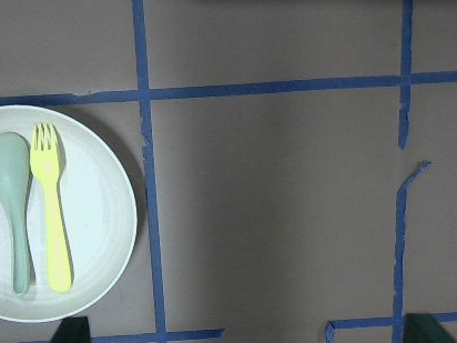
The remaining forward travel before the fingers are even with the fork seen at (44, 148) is 30.7 cm.
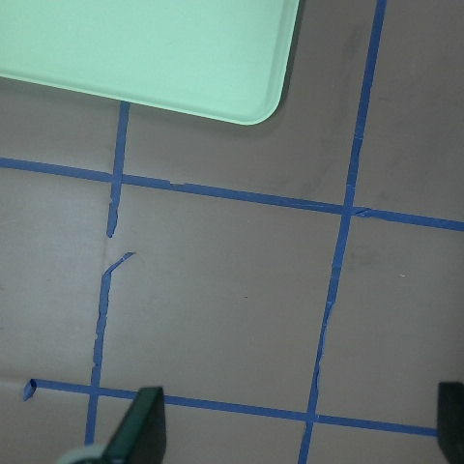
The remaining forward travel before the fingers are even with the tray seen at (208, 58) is 31.0 cm.
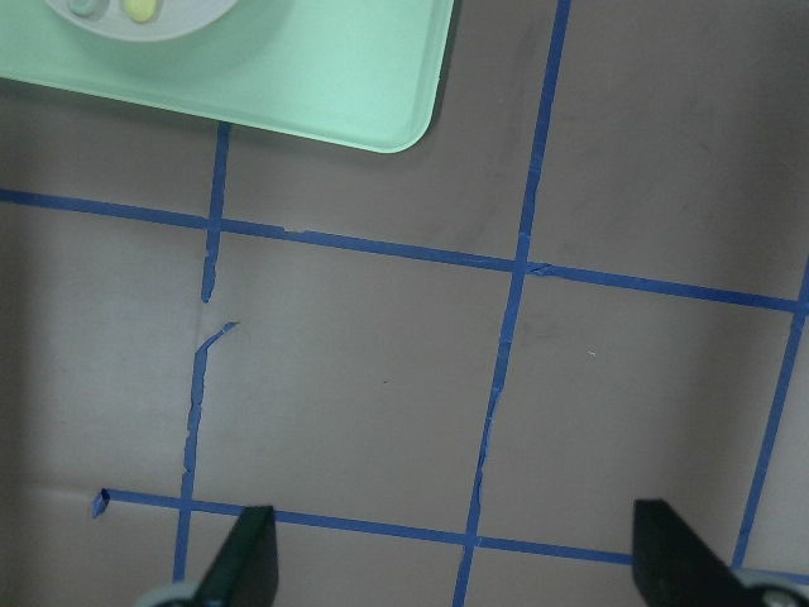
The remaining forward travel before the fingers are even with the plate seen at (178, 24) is 29.7 cm.
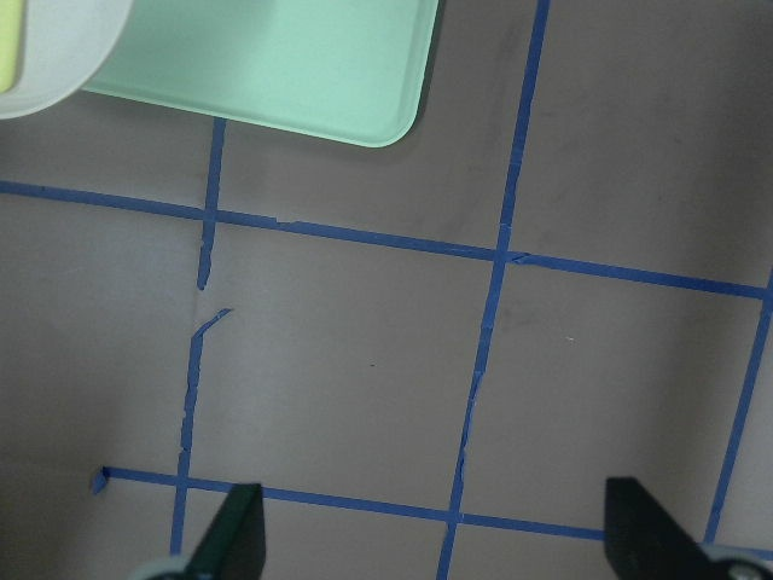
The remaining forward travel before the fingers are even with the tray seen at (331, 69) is 30.3 cm.
